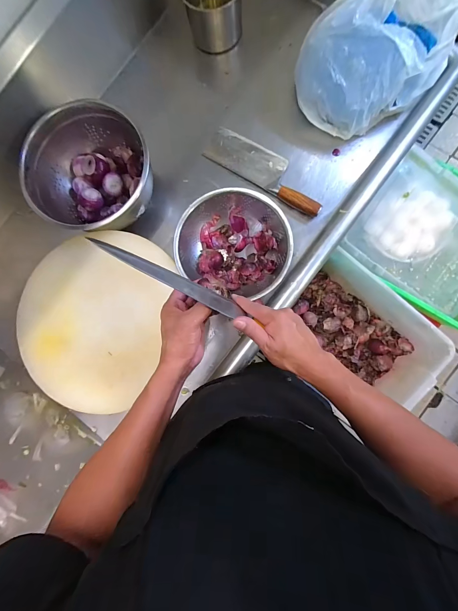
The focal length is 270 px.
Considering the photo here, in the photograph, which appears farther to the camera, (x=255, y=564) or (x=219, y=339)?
(x=219, y=339)

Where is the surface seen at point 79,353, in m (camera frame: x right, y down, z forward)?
(-0.307, 0.099, 0.553)

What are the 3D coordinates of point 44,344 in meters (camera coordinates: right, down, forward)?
(-0.378, 0.080, 0.551)

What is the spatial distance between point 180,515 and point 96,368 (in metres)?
0.421

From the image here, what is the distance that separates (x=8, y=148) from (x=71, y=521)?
72.4 cm

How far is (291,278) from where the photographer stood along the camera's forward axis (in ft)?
1.893

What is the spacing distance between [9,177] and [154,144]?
37.2cm

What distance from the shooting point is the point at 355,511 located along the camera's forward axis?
0.687 feet

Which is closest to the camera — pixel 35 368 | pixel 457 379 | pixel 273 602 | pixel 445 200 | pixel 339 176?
pixel 273 602

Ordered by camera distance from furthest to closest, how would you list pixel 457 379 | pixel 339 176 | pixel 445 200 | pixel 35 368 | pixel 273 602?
pixel 457 379
pixel 445 200
pixel 339 176
pixel 35 368
pixel 273 602

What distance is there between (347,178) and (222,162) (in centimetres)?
29.1

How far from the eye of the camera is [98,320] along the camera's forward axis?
559 mm

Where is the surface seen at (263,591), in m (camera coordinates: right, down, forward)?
(0.024, 0.204, 0.192)

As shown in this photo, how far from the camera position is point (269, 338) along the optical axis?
36.6cm

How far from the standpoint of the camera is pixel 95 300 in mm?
560

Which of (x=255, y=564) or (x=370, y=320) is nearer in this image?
(x=255, y=564)

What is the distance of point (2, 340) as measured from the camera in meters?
0.677

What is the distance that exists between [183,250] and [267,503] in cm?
46.3

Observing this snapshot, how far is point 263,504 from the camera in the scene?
0.220 metres

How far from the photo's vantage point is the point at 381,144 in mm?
602

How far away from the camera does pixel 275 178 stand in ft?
1.986

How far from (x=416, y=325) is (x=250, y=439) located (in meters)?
0.642

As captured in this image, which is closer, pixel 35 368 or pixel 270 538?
pixel 270 538
